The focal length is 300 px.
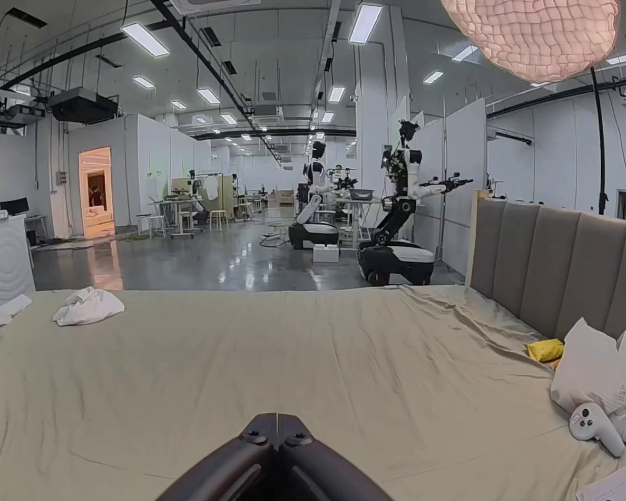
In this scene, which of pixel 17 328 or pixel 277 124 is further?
pixel 277 124

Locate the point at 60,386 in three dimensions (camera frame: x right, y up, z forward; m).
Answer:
(-0.501, -0.259, 0.407)

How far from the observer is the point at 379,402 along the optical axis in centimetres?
46.4

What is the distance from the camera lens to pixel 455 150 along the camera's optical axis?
2.95 metres

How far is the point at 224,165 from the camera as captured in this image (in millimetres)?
6918

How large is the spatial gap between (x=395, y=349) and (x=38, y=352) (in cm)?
89.8

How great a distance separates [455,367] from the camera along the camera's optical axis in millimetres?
559

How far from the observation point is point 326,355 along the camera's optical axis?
622 millimetres

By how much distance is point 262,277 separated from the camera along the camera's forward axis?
3.01 m

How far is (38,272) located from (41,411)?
4.60 m

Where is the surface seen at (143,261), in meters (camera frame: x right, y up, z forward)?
(-2.354, -0.113, 3.726)

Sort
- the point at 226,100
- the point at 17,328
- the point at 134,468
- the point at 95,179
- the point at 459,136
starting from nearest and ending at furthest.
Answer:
the point at 134,468, the point at 17,328, the point at 459,136, the point at 95,179, the point at 226,100

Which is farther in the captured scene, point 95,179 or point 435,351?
point 95,179

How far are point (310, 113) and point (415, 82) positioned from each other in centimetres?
274.7

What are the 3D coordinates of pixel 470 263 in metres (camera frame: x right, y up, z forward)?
(0.626, -0.039, 1.093)

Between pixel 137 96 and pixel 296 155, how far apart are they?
4.35 metres

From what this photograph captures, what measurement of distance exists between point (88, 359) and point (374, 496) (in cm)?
72.2

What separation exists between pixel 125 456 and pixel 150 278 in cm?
312.6

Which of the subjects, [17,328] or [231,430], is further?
[17,328]

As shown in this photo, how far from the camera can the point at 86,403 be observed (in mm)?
380

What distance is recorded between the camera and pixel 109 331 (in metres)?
0.66

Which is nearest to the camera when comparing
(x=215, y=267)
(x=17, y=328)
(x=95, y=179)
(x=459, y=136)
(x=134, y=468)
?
(x=134, y=468)

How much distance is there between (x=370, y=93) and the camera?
556.9 cm
